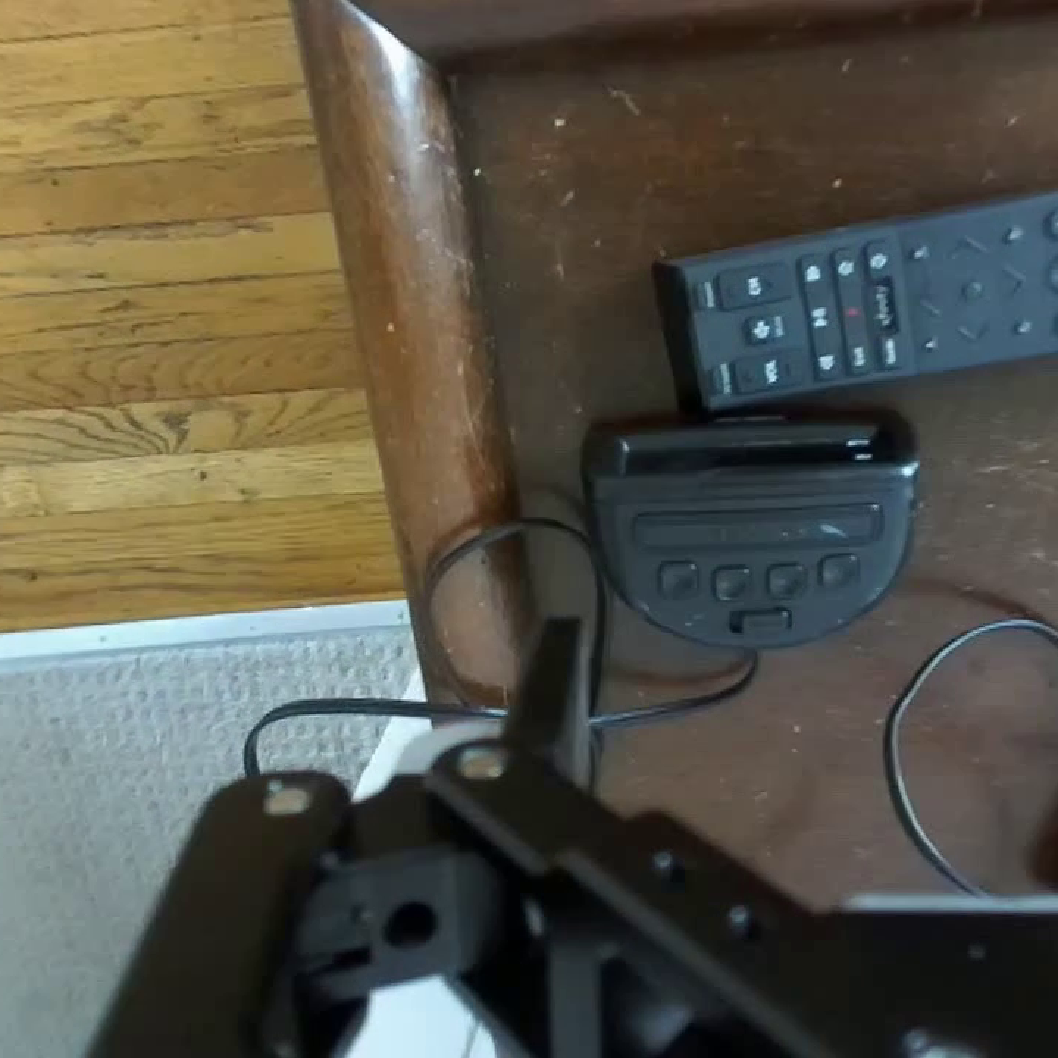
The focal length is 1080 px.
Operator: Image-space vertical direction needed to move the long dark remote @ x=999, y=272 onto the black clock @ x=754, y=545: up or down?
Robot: Down.
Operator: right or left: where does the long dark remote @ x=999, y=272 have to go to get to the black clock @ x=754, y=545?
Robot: Left.
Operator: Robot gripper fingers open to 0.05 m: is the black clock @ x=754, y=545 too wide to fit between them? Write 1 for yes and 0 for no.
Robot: 1
